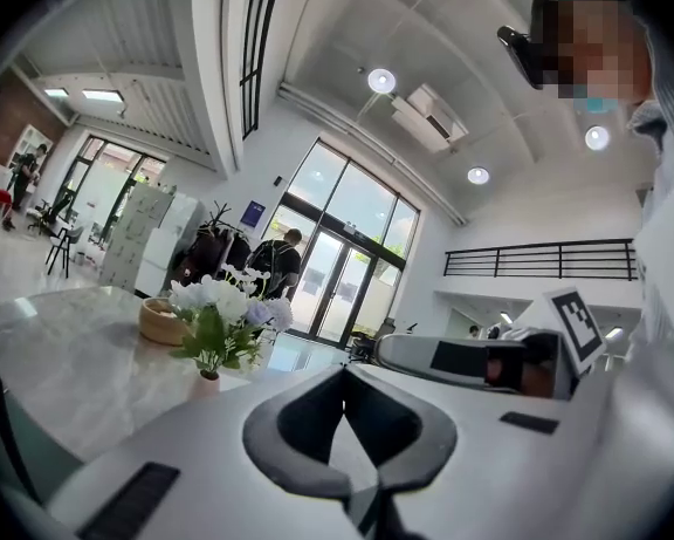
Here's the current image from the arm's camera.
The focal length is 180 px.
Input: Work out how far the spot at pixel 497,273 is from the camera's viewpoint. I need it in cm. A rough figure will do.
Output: About 345 cm.
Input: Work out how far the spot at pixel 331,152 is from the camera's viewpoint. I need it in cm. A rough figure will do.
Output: About 404 cm.
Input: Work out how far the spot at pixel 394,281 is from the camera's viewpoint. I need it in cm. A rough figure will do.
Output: About 464 cm.
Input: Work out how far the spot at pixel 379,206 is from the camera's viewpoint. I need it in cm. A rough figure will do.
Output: About 451 cm.
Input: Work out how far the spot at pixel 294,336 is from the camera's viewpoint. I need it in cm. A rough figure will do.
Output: About 359 cm.
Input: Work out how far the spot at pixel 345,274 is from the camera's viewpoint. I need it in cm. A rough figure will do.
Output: About 411 cm.
